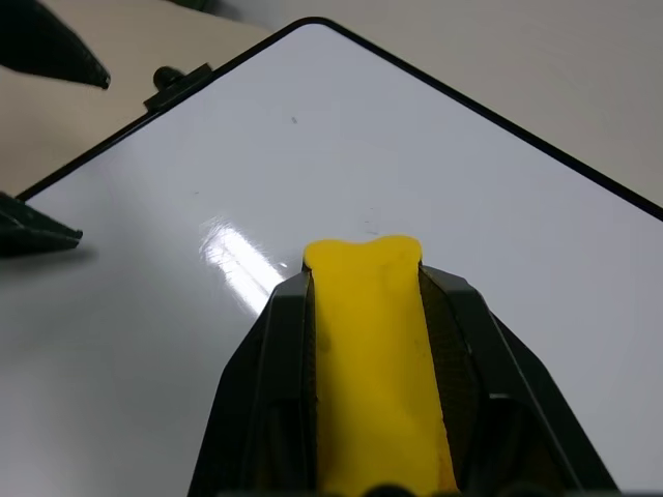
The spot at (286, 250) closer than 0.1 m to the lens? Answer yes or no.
No.

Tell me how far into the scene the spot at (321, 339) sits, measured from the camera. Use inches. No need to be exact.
In camera coordinates, the spot at (321, 339) has a depth of 4 in.

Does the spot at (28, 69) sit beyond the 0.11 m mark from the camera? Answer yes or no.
Yes.

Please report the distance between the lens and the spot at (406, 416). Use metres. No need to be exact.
The z-distance from the camera to the spot at (406, 416) is 0.09 m.

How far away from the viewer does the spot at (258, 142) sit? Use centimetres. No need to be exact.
The z-distance from the camera to the spot at (258, 142) is 16 cm.

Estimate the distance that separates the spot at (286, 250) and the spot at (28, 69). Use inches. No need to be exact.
The direct distance between the spot at (286, 250) and the spot at (28, 69) works out to 5 in.

